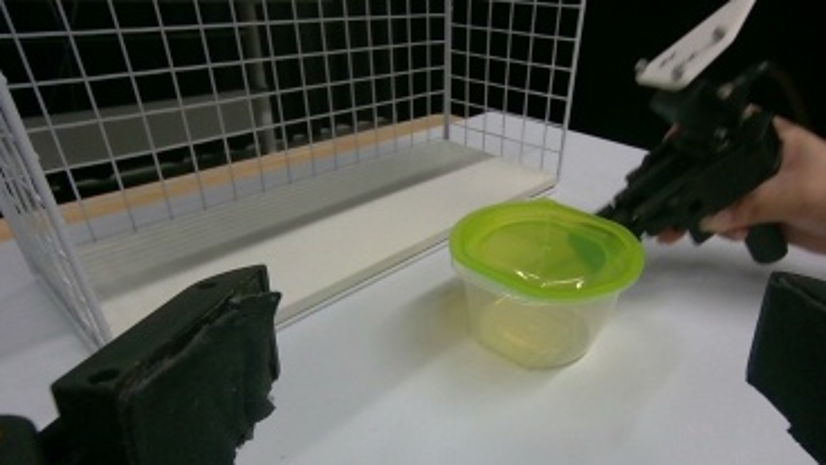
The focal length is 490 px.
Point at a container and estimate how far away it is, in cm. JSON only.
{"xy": [546, 252], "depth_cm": 27.8}
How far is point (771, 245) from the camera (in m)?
0.329
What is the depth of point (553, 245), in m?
0.285
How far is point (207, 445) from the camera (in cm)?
6.9
